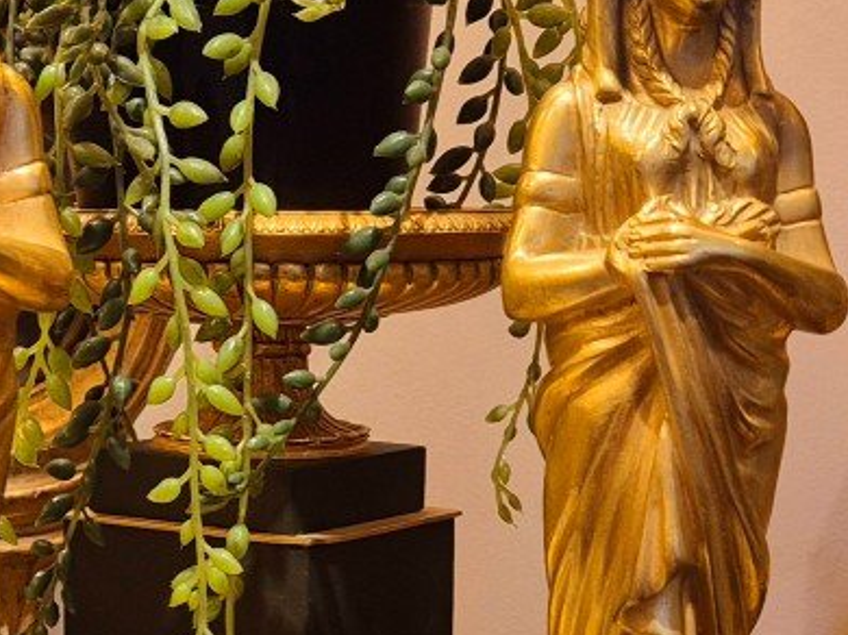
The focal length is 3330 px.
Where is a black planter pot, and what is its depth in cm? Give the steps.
Position in the image: (325, 92)
Endpoints: (212, 157), (433, 18)
Apparent span = sqrt((433 - 212)^2 + (157 - 18)^2) = 261 px
Actual span: about 4.6 cm
Depth = focal length * actual span / apparent span = 3330 * 4.6 / 261 = 58.7 cm
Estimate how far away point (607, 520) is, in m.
0.485
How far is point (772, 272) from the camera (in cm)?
47.4
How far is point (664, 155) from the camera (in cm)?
47.8
